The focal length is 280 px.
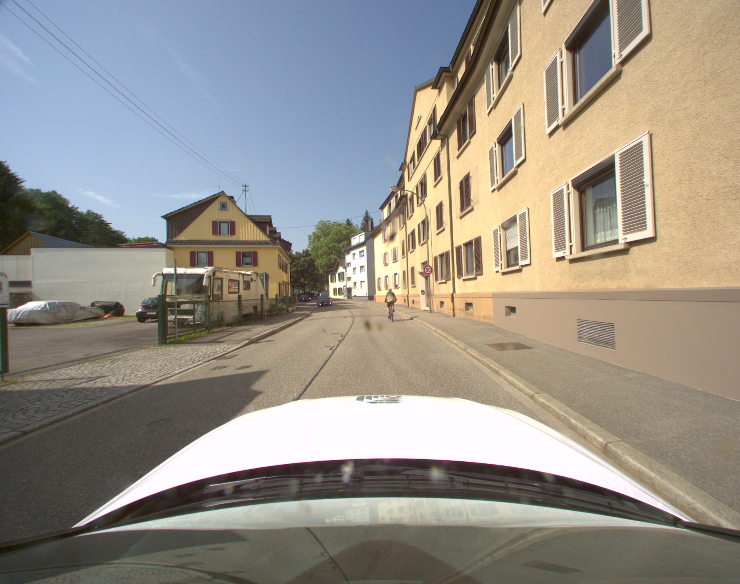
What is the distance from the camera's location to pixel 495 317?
986 cm

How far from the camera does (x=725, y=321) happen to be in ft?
10.4

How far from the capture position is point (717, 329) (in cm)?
324

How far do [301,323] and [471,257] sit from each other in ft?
33.7

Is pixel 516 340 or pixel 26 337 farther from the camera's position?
pixel 26 337

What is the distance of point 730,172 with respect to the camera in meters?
3.12

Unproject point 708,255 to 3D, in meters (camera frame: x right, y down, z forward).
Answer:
(4.04, -0.42, 3.36)

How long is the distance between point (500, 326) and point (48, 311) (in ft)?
76.5

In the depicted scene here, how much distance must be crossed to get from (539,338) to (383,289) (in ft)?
91.0

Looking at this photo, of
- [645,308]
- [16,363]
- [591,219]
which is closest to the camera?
[645,308]

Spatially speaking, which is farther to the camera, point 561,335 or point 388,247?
point 388,247

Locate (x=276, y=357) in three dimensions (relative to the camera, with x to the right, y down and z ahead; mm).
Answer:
(-2575, 1726, 7221)

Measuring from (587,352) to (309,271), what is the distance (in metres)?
73.2

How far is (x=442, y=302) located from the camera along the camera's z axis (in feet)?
52.8

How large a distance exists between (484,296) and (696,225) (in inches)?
288

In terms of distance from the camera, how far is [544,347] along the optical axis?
6.27 m

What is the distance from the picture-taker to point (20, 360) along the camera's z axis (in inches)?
288

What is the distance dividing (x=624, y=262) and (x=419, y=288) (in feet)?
53.1

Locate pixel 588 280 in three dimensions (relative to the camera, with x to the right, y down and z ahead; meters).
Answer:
(4.16, -0.18, 5.40)

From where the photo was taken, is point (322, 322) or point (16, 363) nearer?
point (16, 363)

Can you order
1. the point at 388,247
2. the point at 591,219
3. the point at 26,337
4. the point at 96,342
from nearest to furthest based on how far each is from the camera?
the point at 591,219 < the point at 96,342 < the point at 26,337 < the point at 388,247

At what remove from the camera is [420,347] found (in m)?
7.55

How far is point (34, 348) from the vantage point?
8.66 metres
